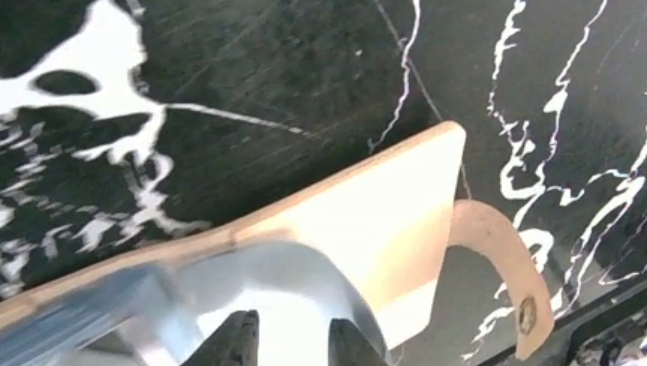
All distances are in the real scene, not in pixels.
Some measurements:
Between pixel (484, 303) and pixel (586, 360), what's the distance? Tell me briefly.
Somewhere around 6.6 in.
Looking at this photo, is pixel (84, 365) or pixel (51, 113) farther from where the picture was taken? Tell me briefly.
Pixel (84, 365) is the farther one.
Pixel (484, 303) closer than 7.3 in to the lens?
No
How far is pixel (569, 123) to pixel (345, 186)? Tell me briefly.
roughly 3.1 in
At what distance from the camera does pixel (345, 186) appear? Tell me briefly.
5.8 in from the camera.
